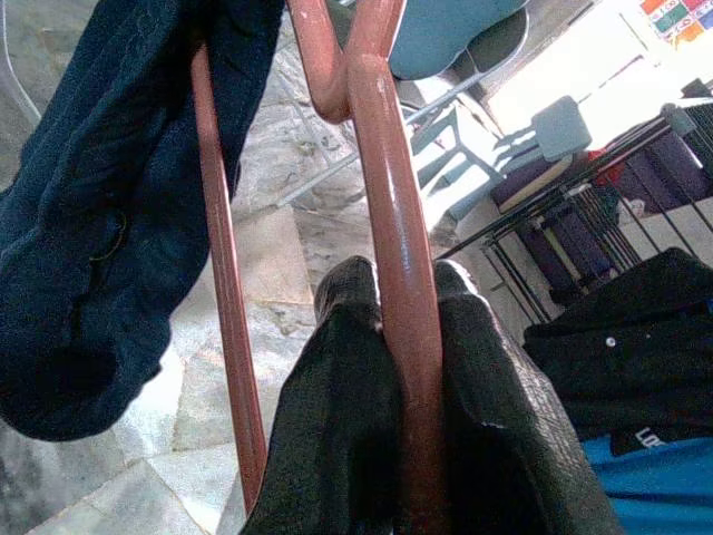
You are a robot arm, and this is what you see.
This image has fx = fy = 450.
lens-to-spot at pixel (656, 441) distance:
699 mm
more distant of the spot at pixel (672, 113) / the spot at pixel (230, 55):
the spot at pixel (672, 113)
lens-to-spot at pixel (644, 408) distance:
707 mm
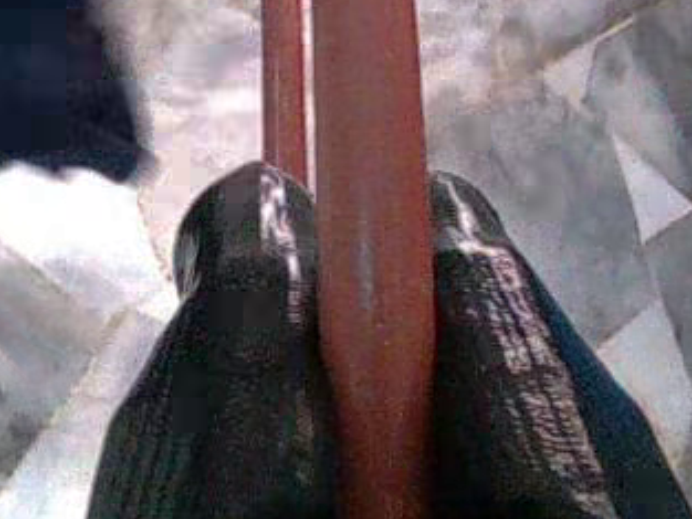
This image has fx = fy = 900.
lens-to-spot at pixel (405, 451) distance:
66 mm
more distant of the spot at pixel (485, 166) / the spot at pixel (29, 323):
the spot at pixel (485, 166)
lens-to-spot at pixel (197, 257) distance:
73 mm
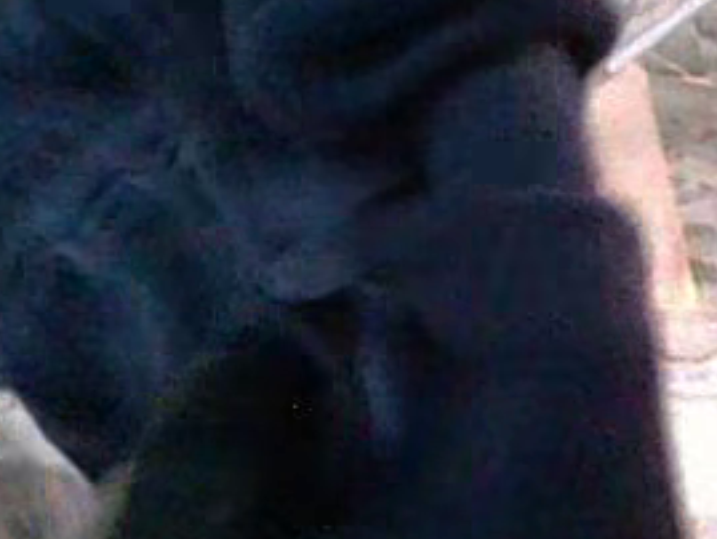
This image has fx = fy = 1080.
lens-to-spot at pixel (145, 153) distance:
118 mm
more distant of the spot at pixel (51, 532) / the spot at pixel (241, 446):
the spot at pixel (51, 532)
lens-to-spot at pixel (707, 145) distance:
1169 mm
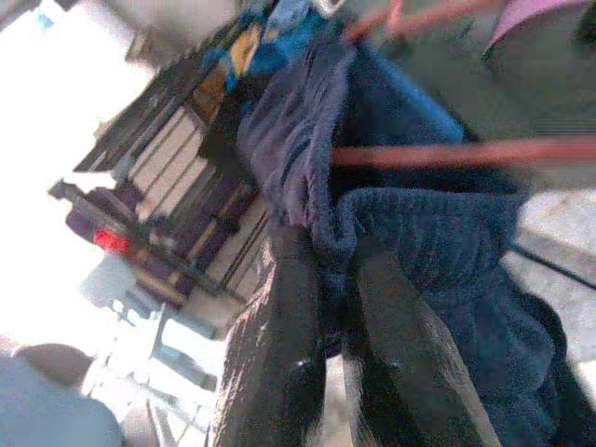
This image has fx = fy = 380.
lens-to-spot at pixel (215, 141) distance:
903 mm
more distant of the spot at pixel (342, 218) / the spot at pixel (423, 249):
the spot at pixel (423, 249)
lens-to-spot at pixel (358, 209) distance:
94 mm
